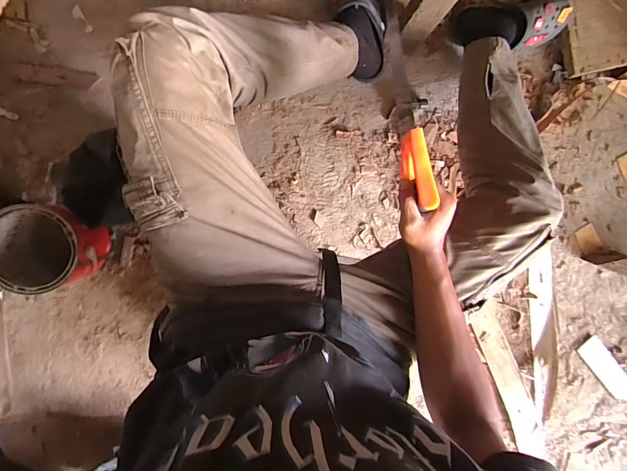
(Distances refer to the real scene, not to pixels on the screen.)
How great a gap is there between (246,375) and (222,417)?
0.263ft

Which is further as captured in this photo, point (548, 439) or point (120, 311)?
point (548, 439)

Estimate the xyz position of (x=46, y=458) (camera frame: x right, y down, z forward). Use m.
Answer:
(-0.609, 0.510, 0.834)

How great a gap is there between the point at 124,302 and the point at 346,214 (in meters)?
0.525

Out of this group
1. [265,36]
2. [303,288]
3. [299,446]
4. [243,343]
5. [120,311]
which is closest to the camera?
[299,446]

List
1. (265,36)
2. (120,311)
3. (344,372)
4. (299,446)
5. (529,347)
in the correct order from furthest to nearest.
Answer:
(529,347) > (120,311) > (265,36) > (344,372) > (299,446)

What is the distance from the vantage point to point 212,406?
276 millimetres

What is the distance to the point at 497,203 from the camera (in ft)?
1.898

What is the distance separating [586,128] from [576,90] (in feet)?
0.329

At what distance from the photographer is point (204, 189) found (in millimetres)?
446

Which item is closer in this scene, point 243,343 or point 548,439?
point 243,343

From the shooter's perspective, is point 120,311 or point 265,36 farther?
point 120,311

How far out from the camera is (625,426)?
3.114ft

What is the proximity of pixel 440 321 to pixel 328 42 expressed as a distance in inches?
19.57

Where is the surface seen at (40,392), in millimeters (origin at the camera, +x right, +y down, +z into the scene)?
(-575, 331, 770)

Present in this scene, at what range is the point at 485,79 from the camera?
66.2 centimetres

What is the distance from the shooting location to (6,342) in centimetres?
75.5

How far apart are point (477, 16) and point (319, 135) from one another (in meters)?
0.567

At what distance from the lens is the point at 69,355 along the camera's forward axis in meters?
0.776

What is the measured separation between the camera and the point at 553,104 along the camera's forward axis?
844 millimetres

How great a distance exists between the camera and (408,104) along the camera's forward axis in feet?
2.625

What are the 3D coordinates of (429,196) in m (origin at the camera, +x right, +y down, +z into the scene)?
(0.142, -0.048, 0.431)

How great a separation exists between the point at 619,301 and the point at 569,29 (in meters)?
0.688
